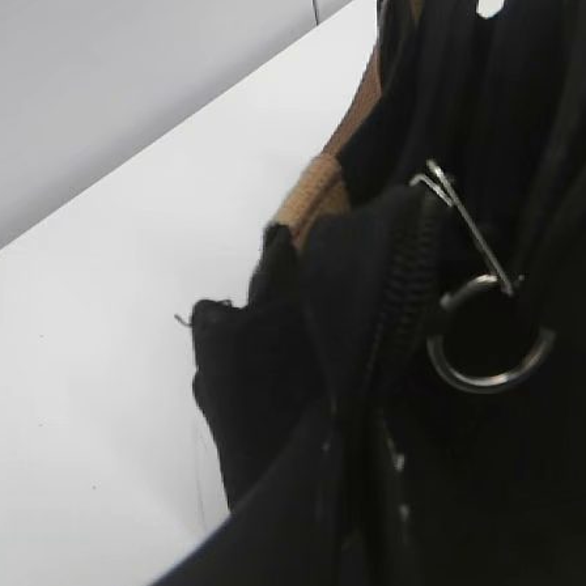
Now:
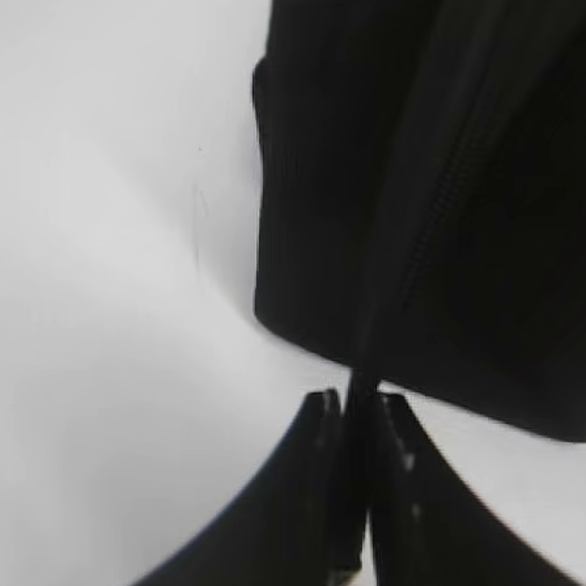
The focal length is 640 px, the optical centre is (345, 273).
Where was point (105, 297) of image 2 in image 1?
[68, 572]
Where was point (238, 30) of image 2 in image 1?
[187, 272]
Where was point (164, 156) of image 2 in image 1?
[123, 406]
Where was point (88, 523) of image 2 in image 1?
out of view
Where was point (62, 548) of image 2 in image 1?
out of view
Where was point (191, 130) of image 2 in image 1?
[149, 375]
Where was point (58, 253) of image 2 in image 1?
[18, 530]
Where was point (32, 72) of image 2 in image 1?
out of view
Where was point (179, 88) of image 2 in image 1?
[135, 335]
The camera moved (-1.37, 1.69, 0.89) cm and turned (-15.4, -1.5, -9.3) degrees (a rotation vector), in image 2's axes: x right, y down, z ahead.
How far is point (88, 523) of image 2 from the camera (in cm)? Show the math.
Same point in image 1: out of view, so can't triangulate
Estimated depth ≈ 23.1 cm
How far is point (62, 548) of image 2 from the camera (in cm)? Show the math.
Same point in image 1: out of view, so can't triangulate
Estimated depth ≈ 22.9 cm
